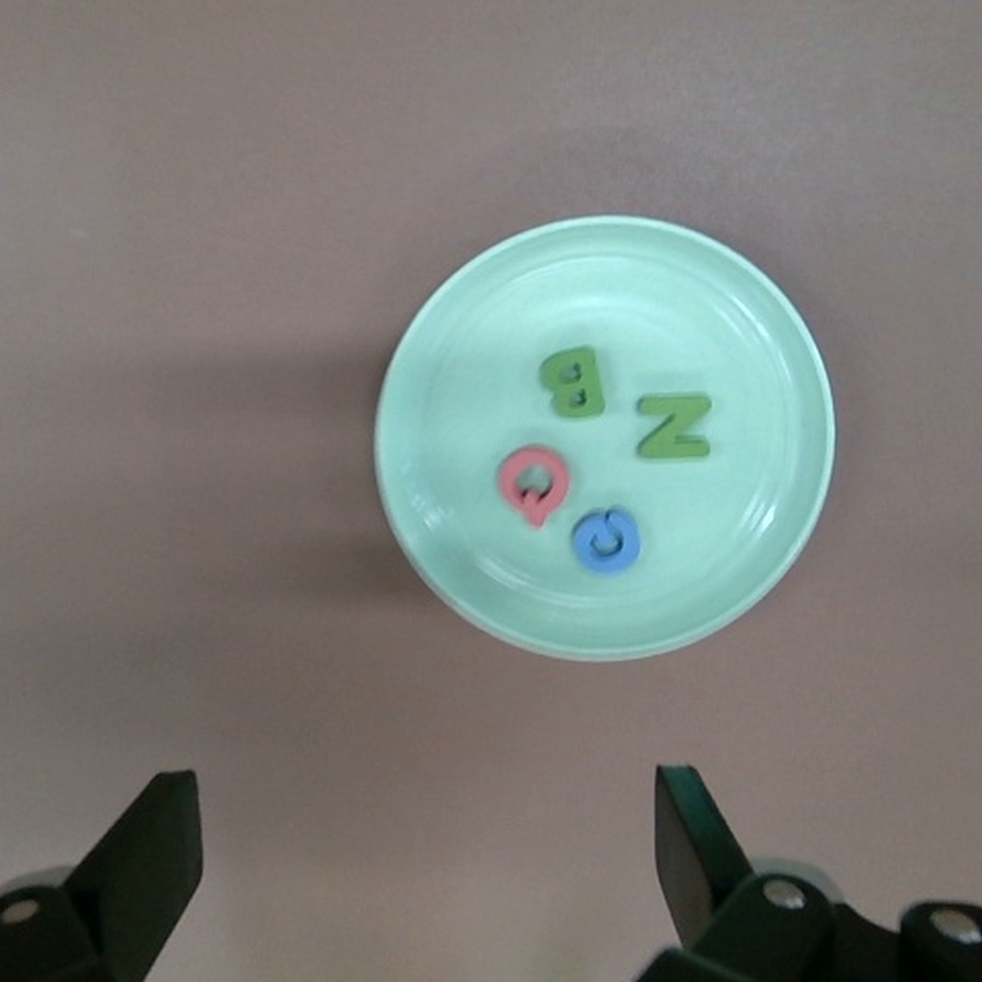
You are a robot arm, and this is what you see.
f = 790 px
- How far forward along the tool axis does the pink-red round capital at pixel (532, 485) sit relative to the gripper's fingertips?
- 21.0 cm.
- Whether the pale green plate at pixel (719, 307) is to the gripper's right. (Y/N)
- Y.
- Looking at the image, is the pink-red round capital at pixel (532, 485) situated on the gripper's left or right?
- Right.
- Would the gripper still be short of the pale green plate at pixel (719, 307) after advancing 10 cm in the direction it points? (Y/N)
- Y.
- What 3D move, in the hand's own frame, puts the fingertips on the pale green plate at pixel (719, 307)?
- 11.5 cm to the right, 11.8 cm up, 18.6 cm forward.
